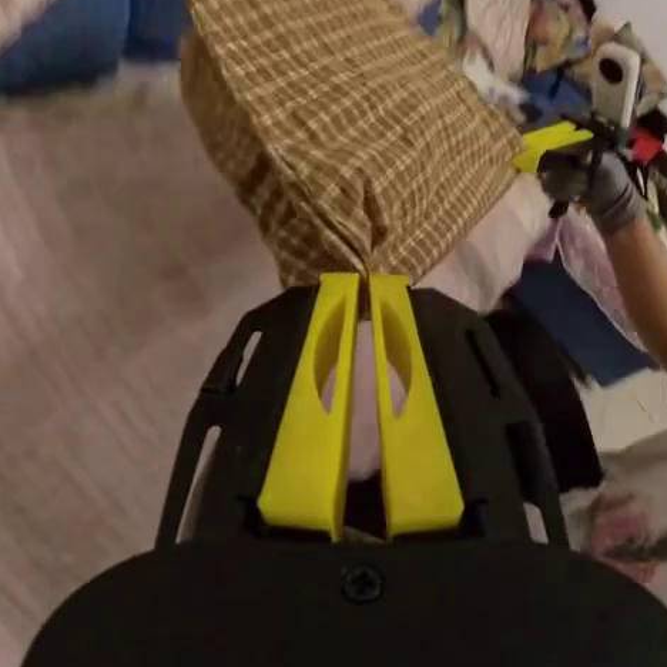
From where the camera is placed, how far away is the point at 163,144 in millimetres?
644

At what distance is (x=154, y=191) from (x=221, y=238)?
0.139 meters

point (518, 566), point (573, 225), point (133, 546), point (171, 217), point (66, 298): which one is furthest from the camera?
point (573, 225)

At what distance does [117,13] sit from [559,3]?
2.897 metres

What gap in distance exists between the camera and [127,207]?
557mm

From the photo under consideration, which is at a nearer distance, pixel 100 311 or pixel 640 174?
pixel 100 311

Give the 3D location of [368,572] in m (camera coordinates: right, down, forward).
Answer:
(0.005, 0.036, 0.055)

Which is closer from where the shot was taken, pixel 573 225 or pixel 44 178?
pixel 44 178

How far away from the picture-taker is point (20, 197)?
47.0cm

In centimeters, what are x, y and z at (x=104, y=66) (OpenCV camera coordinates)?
(-48.7, -52.2, 62.8)

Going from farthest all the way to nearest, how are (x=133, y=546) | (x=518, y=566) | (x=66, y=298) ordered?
(x=66, y=298) > (x=133, y=546) > (x=518, y=566)

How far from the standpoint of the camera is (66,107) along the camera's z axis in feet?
1.880

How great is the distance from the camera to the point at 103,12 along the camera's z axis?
0.523m

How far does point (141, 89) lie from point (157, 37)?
12.6 cm

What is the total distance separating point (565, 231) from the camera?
1558mm

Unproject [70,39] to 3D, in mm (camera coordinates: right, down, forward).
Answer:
(-491, -498, 502)

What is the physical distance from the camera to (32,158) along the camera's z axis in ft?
1.641

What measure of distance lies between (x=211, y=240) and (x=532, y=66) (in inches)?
108.69

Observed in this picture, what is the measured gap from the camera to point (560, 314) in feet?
5.965

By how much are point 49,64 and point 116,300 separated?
47.7cm

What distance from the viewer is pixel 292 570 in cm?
5.6

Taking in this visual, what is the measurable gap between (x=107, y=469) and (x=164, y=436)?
0.078 m

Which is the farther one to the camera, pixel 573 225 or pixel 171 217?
pixel 573 225
